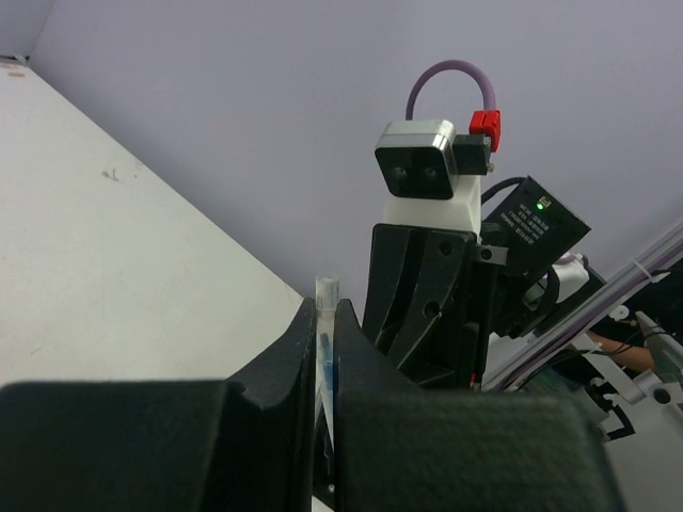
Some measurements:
Estimate the camera's range to point column 449, row 361. -> roughly 22.8 centimetres
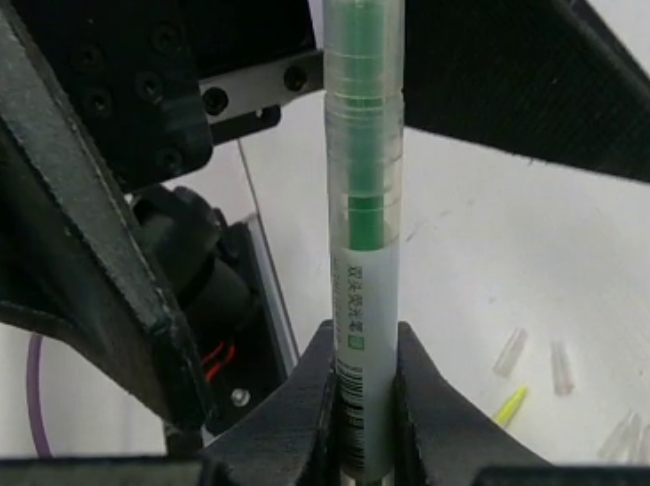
Estimate the camera's range to point column 25, row 220. -> roughly 10.6 centimetres
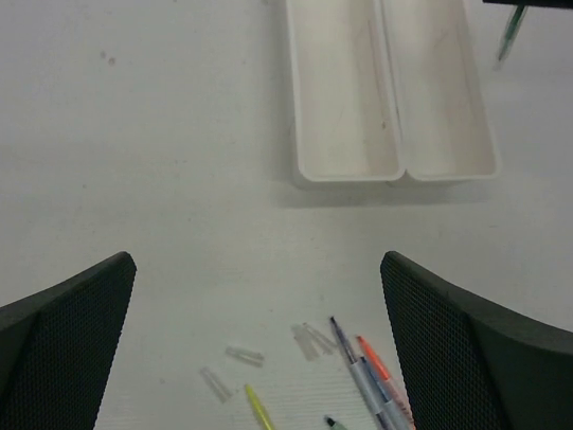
Estimate the camera's range to point column 427, row 83. -> roughly 46.4 centimetres
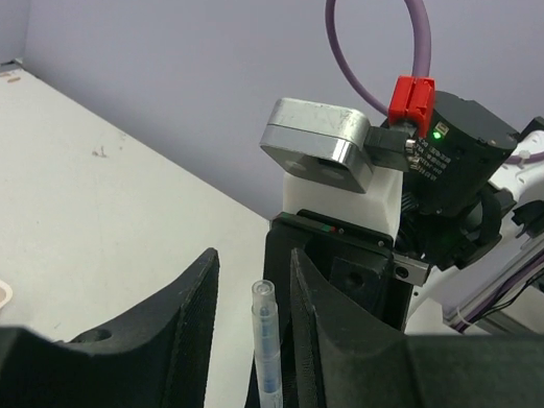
Estimate the camera's range to point column 172, row 387. -> roughly 8.1 centimetres
